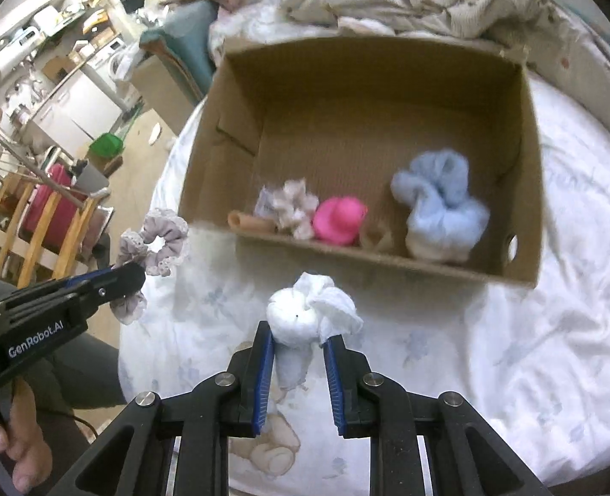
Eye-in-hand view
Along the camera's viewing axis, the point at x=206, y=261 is 292 millimeters out.
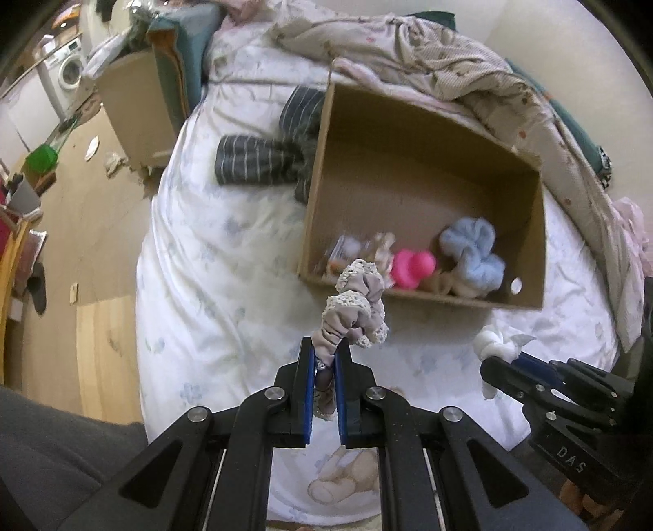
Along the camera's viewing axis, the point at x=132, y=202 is 795 millimeters out.
